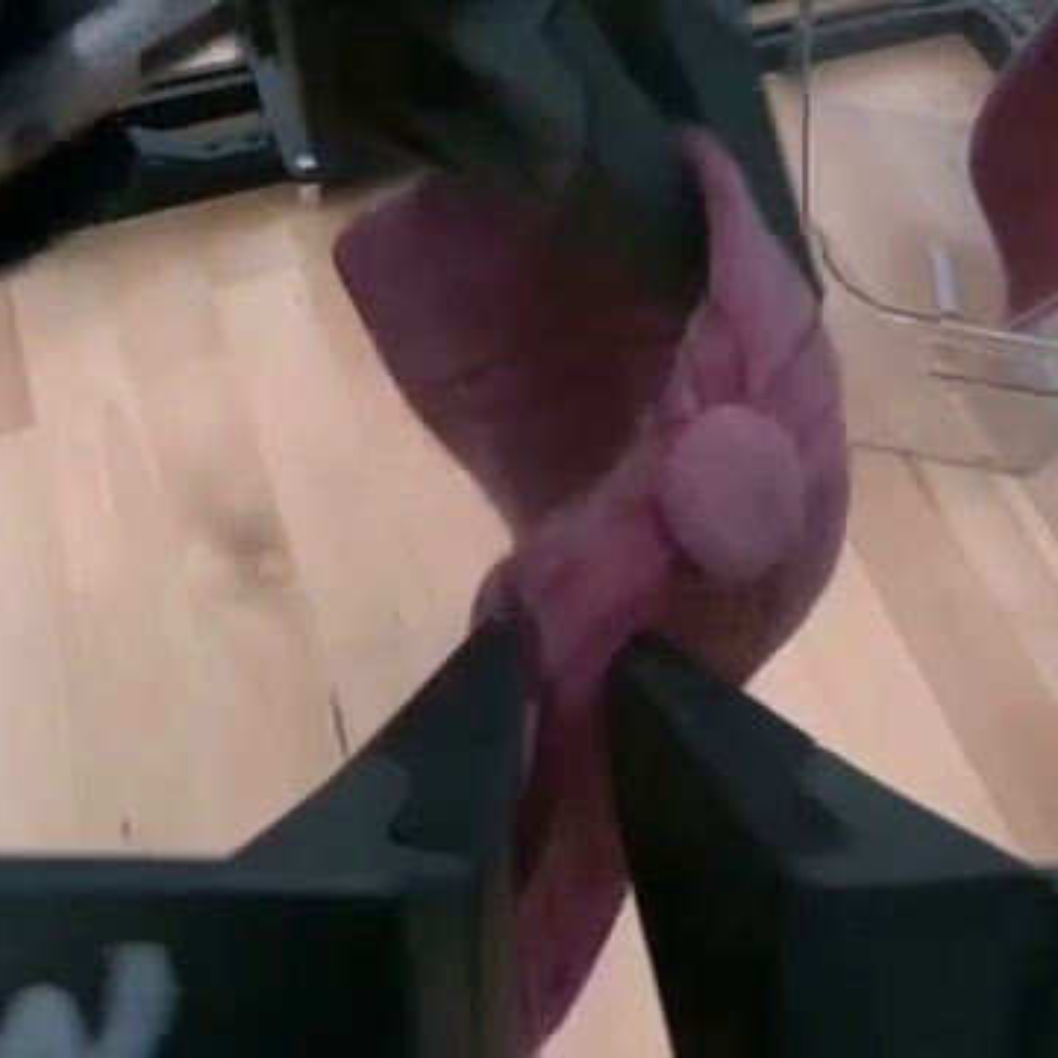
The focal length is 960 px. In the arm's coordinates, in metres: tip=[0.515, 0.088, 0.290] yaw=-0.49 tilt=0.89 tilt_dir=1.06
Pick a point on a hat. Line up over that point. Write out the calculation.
Hat: at (559, 683)
Spot straight below the gripper: (562, 688)
Offset right in the picture ≈ -0.001 m
Offset up in the picture ≈ -0.002 m
Picture right, in the arm's axes = (cos(yaw), sin(yaw)) = (cos(-0.49), sin(-0.49)) = (0.882, -0.471)
Picture up, in the arm's axes = (-sin(yaw), cos(yaw)) = (0.471, 0.882)
Move = offset right · picture right + offset up · picture up = -0.001 · (0.882, -0.471) + (-0.002) · (0.471, 0.882) = (-0.002, -0.001) m
Goal = tip + move = (0.515, 0.088) + (-0.002, -0.001) = (0.513, 0.087) m
Distance to move = √((-0.002)² + (-0.001)²) = 0.002 m
Lined up to begin with (within 0.02 m)? 0.002 < 0.02, so yes
